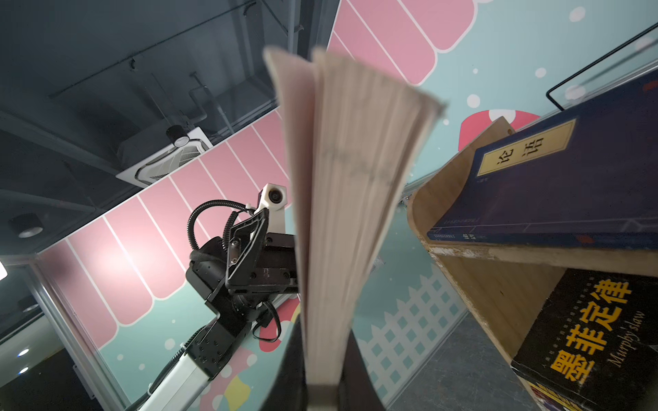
depth of the spot at pixel (234, 375)
Use cm. Number only.
67.2
how far away is the spot at pixel (384, 55) from the camera in this shot
Use cm. Number only.
61.0
How far does the camera sit from the spot at pixel (223, 174)? Use cm. Number only.
78.3
Work out which of the spot at pixel (166, 381) and the spot at pixel (517, 289) is closer to the camera.
spot at pixel (517, 289)
Compute the depth of the spot at pixel (474, 243) in camera coordinates. Use cm. Number only.
20.5
depth of the spot at pixel (134, 290)
Use cm. Number only.
67.3
